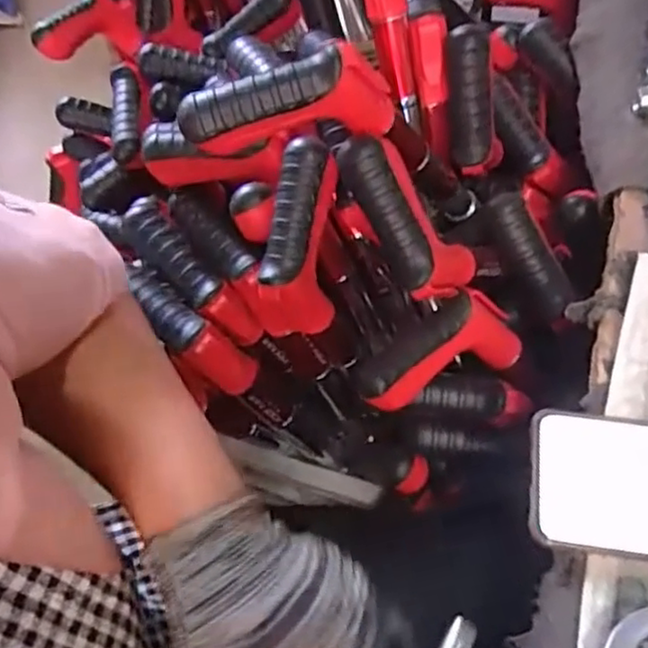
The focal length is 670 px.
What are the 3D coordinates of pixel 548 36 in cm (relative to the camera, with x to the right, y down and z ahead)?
(20.3, -26.0, 61.0)

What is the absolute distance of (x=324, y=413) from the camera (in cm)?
65.7

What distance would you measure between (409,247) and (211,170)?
16.6 cm

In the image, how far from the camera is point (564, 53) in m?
0.614

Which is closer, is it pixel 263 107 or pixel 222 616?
pixel 222 616

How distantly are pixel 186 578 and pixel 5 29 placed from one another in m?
1.710

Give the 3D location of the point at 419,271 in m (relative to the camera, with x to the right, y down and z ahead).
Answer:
(0.064, -0.035, 0.448)

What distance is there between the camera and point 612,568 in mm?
353

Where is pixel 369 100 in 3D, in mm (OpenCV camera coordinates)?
(28, -140, 423)

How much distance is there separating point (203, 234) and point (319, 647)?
1.071 feet

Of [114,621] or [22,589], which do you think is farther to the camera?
[114,621]

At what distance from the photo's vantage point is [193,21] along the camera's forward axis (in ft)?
3.119

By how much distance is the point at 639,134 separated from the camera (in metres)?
0.502

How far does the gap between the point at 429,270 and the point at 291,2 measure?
346mm

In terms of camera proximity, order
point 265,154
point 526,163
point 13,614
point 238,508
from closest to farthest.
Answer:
point 13,614 → point 238,508 → point 265,154 → point 526,163

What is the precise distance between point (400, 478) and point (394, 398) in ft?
0.361

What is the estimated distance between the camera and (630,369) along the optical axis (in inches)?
15.90

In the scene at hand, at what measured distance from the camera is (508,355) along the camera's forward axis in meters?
0.508

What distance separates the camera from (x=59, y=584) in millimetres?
237

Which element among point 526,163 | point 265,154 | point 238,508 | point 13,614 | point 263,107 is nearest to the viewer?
point 13,614

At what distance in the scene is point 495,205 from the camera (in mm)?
521

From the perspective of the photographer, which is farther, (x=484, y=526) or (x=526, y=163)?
(x=526, y=163)

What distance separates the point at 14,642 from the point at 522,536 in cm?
38.6
